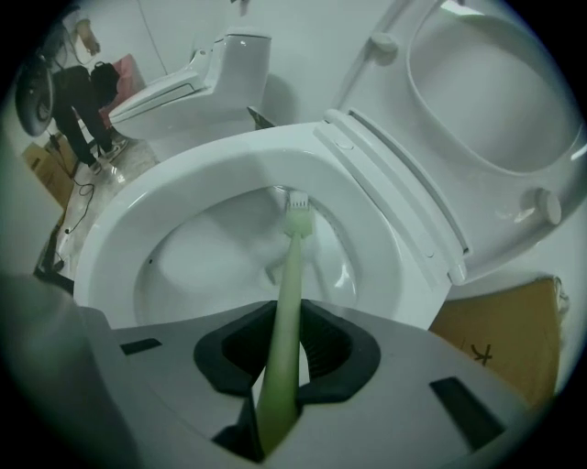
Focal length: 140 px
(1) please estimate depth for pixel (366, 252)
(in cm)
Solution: 19.4 cm
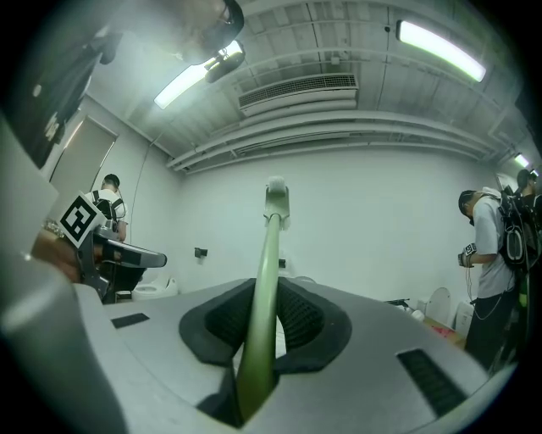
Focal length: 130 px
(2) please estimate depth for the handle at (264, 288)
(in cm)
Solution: 9.7 cm
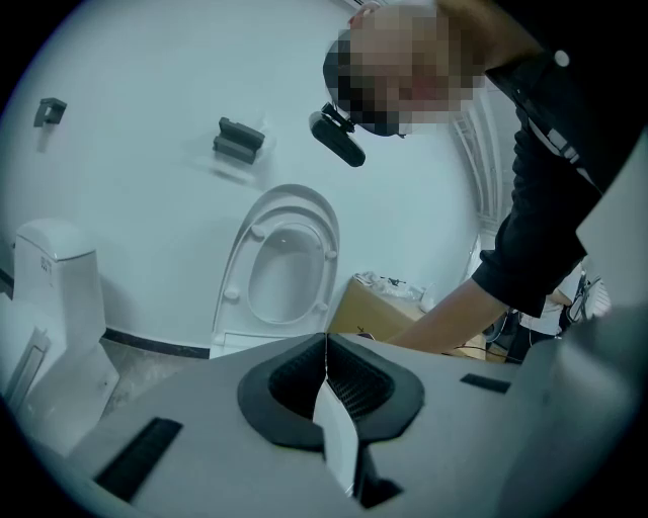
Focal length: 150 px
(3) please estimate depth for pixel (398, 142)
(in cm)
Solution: 85.3 cm
